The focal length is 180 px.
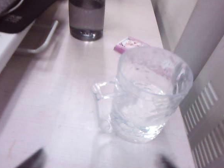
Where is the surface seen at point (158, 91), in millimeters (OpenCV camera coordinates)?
(61, 10, 228)

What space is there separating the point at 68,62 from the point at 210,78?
0.941 ft

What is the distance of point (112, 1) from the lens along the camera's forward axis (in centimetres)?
53.5

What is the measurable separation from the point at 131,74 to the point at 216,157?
0.790ft

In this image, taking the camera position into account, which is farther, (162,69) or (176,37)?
(176,37)

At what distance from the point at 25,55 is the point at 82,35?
0.114 m

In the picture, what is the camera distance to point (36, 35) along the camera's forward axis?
35.8 centimetres

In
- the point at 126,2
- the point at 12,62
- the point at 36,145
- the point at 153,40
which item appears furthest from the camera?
the point at 126,2

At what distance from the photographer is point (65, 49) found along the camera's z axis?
13.45 inches

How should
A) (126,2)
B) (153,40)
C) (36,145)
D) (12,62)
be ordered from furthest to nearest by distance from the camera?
(126,2), (153,40), (12,62), (36,145)

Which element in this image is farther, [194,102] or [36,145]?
[194,102]

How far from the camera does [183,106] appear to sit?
46.3 centimetres

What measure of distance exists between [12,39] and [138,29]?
28.2cm

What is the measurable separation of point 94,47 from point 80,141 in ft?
0.660

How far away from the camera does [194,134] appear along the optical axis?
1.314ft

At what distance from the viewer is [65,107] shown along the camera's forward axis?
24.9 centimetres

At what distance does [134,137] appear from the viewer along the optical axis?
0.215 metres

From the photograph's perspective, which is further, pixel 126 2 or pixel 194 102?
pixel 126 2

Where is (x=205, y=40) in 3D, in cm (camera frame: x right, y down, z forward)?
(19.7, -9.2, 37.0)

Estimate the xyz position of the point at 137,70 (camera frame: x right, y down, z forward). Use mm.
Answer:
(32, -17, 224)

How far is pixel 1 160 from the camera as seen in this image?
193 mm

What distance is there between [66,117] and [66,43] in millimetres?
176

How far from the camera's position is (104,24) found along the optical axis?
0.428m
